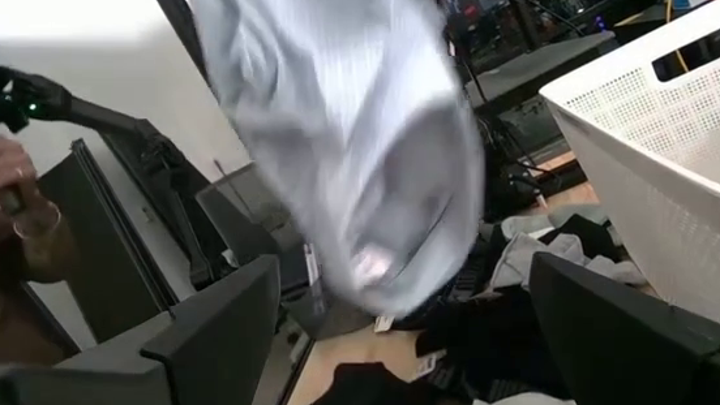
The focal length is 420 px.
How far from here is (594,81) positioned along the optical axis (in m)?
0.426

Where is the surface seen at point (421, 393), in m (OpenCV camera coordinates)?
(0.064, 0.196, 0.431)

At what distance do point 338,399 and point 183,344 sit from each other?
0.428 m

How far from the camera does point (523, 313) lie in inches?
17.56

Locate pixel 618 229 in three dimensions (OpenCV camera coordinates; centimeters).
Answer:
(25.6, 2.7, 40.7)

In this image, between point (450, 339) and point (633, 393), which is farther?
point (450, 339)

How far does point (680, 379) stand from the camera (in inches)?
2.37

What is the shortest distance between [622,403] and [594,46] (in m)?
1.284

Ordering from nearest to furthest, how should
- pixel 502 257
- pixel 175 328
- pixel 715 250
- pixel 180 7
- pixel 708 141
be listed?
pixel 175 328 → pixel 715 250 → pixel 708 141 → pixel 502 257 → pixel 180 7

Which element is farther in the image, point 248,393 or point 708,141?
point 708,141

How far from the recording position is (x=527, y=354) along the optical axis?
387mm

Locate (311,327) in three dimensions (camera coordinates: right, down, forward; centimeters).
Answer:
(-7.8, 20.1, 68.5)

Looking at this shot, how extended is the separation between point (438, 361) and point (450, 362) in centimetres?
2.0

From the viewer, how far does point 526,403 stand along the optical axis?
0.308m

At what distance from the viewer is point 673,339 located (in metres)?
0.061

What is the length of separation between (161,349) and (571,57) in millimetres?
1305

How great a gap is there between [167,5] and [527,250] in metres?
0.704

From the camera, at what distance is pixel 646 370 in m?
0.066

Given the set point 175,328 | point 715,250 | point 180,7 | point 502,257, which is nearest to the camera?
point 175,328

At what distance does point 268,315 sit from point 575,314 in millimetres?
65

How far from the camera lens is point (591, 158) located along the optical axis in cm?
32.9

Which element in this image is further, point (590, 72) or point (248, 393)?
point (590, 72)

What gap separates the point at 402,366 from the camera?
0.504 meters
